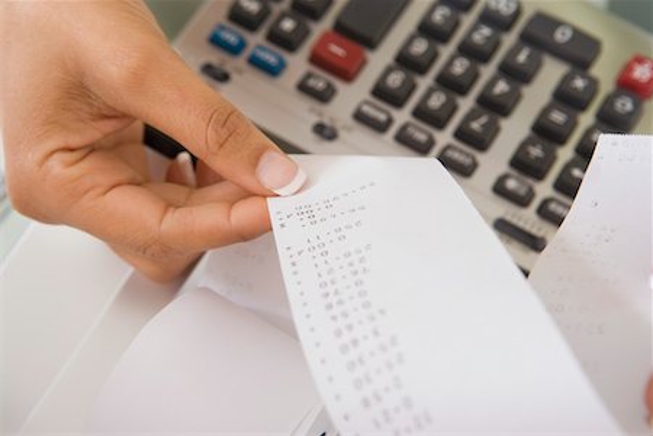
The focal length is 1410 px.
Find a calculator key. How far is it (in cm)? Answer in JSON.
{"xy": [562, 39], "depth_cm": 53.6}
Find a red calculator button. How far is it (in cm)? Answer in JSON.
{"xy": [338, 55], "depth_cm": 53.3}
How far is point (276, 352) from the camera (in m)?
0.442
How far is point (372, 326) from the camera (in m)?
0.388
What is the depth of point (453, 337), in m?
0.381
